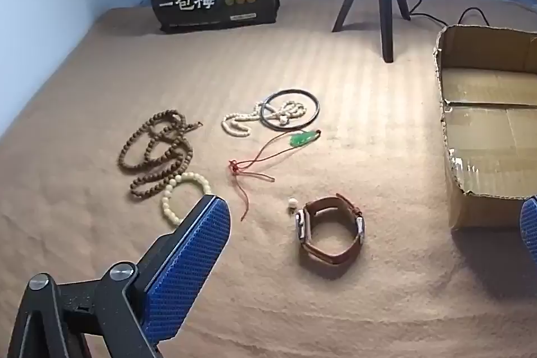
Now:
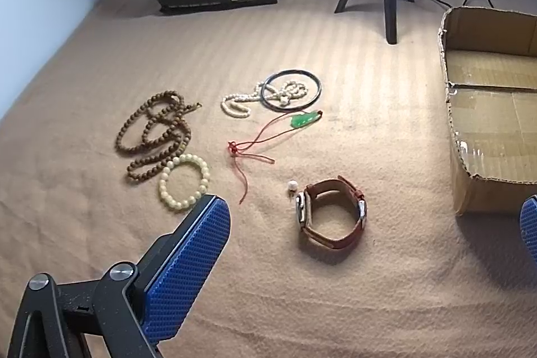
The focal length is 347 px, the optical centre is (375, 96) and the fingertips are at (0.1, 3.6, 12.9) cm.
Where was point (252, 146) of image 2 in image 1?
[253, 164]
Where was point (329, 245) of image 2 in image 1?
[328, 260]
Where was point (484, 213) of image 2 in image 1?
[479, 227]
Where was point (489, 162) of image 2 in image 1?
[484, 179]
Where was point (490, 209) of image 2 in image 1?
[486, 223]
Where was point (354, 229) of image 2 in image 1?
[353, 245]
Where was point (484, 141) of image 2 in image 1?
[480, 157]
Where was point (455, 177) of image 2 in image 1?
[450, 193]
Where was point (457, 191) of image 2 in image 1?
[452, 207]
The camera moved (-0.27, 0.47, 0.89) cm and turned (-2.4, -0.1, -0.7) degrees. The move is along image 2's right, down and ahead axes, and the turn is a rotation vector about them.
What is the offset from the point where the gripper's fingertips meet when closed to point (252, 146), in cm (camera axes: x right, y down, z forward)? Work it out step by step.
Same point in image 1: (253, 164)
Lens distortion: small
With the camera's turn undone = (253, 164) rotated by (2.4, 0.1, 0.7) degrees = (254, 148)
Parallax in x = 254 - 252 = 2 px, too small to triangulate
Estimated depth ~ 33.1 cm
Right of the camera ~ -12.4 cm
Down from the camera ~ 5.0 cm
From the fingertips = (right, down, depth) - fingertips = (-12.4, 5.0, 33.1) - (0.1, 3.6, 12.9) = (-12.5, 1.4, 20.2) cm
Between the fingers? no
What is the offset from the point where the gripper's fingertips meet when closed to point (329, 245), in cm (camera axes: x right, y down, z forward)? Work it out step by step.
Same point in image 1: (328, 260)
Lens distortion: too large to triangulate
Estimated depth ~ 24.8 cm
Right of the camera ~ -3.6 cm
Down from the camera ~ 11.4 cm
From the fingertips = (right, down, depth) - fingertips = (-3.6, 11.4, 24.8) - (0.1, 3.6, 12.9) = (-3.7, 7.8, 11.9) cm
Between the fingers? no
